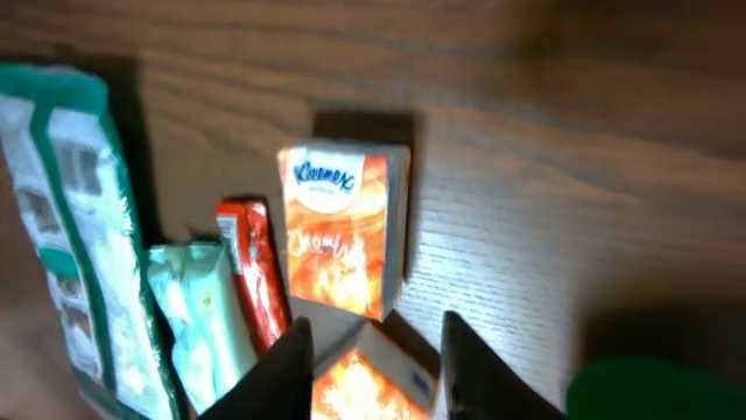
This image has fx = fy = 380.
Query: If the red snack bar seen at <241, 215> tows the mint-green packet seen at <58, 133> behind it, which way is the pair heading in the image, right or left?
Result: Right
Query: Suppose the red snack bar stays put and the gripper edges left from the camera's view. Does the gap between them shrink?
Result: Yes
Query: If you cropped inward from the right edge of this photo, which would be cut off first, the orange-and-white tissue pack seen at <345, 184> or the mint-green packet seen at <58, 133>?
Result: The orange-and-white tissue pack
